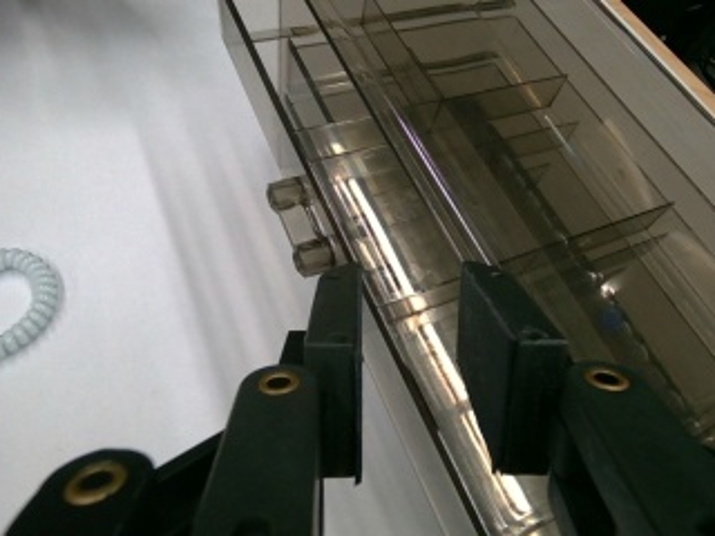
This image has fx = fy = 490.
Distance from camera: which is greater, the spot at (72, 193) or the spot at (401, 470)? That's the spot at (72, 193).
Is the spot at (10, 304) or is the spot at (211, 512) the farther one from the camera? the spot at (10, 304)
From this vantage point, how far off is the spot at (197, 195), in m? It's about 0.260 m away.
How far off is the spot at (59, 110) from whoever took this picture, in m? 0.275 m from the camera.
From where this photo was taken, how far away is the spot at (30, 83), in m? The spot at (30, 83) sits about 0.282 m away.
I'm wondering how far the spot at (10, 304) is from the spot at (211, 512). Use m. The distance is about 0.222 m.
